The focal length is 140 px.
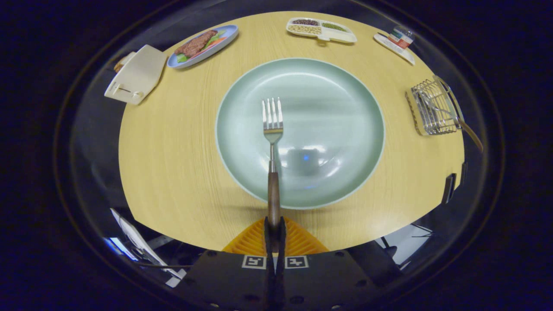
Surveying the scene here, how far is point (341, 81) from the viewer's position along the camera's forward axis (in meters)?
0.146

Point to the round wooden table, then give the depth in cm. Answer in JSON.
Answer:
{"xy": [173, 164], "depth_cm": 18.9}

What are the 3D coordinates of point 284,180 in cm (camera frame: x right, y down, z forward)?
(0.5, 3.0, 16.2)

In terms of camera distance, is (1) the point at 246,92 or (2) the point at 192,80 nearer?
(1) the point at 246,92

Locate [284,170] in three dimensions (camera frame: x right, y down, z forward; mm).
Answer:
(4, 17, 162)

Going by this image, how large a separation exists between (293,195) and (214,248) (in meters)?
0.196

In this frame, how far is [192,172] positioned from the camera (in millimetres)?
183

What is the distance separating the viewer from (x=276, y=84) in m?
0.160

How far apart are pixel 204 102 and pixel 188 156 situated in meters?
0.104

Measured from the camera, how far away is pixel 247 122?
0.164 m

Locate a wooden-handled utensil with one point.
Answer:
[468, 129]

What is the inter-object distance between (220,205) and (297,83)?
0.731ft

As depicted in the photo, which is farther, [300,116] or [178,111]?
[178,111]

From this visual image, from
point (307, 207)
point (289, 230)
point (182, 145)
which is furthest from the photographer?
point (182, 145)

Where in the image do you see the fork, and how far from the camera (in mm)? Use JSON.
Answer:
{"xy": [272, 129], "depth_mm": 161}

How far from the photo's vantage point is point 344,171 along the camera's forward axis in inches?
6.08

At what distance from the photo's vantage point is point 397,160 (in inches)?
6.00

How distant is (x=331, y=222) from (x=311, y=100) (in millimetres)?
188

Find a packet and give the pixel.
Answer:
(405, 40)

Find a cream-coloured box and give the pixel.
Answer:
[136, 75]

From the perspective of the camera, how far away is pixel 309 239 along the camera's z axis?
93 mm

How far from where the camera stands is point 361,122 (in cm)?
15.1

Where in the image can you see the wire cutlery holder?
[434,108]
